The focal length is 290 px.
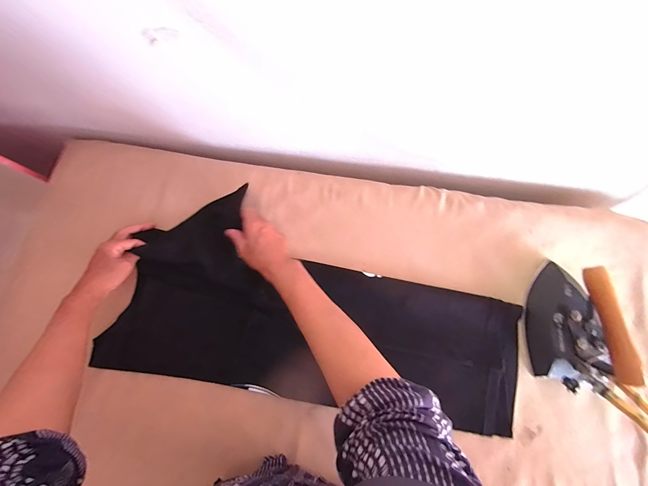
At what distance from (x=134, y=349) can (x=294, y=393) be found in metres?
0.278

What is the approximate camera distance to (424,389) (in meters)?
0.271

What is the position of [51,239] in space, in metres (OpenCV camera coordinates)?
(-0.575, -0.007, 0.618)

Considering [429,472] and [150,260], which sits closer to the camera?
[429,472]

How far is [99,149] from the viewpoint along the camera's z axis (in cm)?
60.1

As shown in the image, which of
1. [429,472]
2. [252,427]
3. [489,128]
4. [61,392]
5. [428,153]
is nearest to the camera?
[429,472]

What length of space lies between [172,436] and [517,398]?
1.888ft

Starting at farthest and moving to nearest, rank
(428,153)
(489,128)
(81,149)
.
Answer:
(428,153)
(489,128)
(81,149)

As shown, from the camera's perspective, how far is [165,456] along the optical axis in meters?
0.462

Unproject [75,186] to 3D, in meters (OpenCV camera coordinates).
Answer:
(-0.515, -0.117, 0.607)

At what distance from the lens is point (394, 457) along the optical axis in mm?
222

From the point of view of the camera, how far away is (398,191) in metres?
0.567

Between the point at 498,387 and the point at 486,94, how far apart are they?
0.607 m

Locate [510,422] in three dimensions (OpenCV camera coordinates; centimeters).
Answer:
(30.7, 29.6, 48.4)

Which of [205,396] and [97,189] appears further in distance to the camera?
[97,189]

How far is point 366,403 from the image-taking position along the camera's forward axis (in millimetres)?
265

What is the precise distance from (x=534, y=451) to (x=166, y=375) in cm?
61.7

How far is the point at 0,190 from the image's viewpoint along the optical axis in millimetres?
743

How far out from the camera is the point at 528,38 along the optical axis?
22.73 inches

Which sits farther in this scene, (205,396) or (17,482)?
(205,396)

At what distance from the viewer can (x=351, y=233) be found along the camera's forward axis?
54.7cm

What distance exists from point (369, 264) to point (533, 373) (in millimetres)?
337

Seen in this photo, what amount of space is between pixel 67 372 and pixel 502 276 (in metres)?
0.660
